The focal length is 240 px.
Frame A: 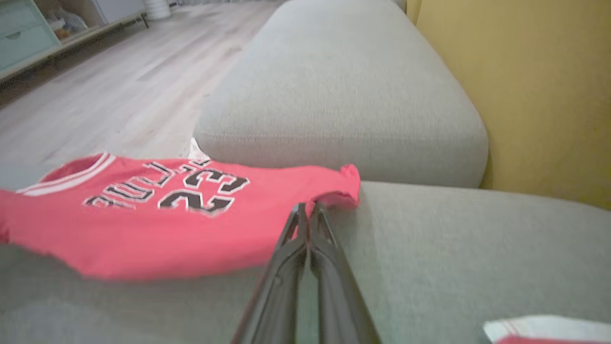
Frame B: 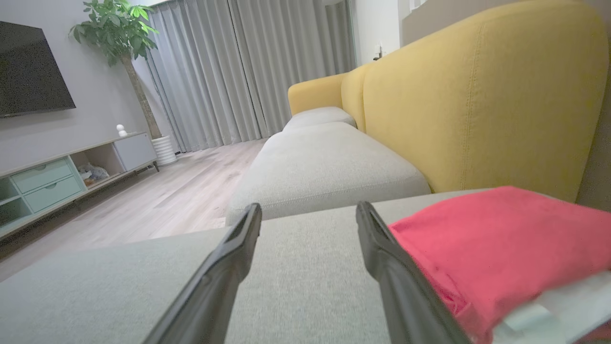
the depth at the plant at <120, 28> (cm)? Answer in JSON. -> {"estimate_cm": 244.5}
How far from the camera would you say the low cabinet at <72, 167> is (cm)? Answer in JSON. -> {"estimate_cm": 183.7}
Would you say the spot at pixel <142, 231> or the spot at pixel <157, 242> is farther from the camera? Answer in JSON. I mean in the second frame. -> {"estimate": "spot at pixel <142, 231>"}
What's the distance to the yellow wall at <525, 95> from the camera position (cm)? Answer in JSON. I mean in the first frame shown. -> {"estimate_cm": 34.9}
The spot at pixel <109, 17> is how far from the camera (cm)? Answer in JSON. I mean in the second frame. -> {"estimate_cm": 233.7}
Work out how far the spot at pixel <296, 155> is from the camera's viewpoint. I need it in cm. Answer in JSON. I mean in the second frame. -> {"estimate_cm": 84.8}
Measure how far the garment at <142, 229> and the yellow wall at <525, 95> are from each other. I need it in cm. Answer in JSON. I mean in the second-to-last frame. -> {"estimate_cm": 53.8}
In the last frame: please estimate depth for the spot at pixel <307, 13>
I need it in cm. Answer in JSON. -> {"estimate_cm": 307.7}
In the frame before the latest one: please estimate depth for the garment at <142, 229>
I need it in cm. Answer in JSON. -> {"estimate_cm": 20.8}
